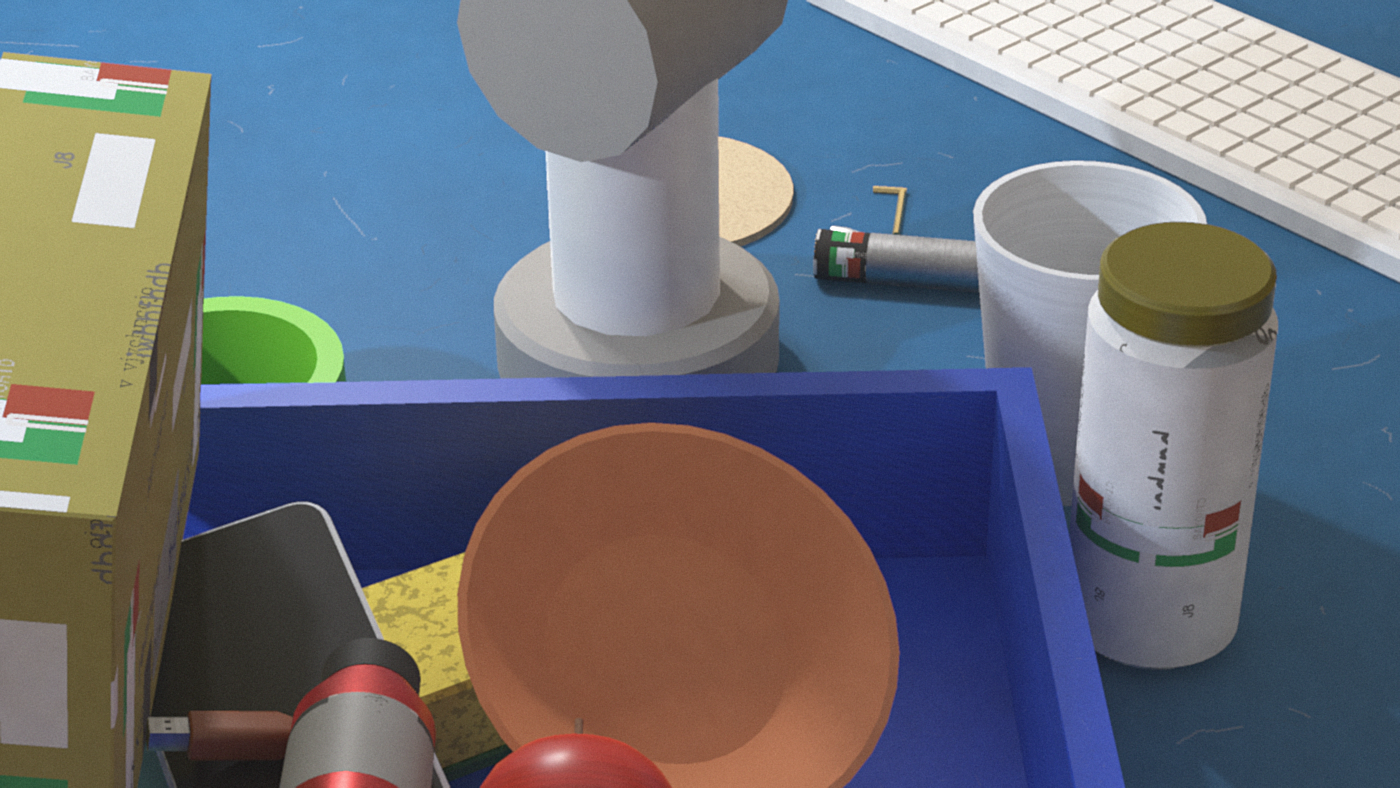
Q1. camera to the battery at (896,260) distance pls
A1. I'd estimate 108.1 centimetres.

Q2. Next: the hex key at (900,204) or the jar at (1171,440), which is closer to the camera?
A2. It's the jar.

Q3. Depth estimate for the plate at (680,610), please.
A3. Estimated at 83.1 centimetres.

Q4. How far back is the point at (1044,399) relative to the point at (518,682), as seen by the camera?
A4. The point at (1044,399) sits 14.4 centimetres further back.

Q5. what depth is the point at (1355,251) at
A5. The camera is 110.1 centimetres from the point at (1355,251).

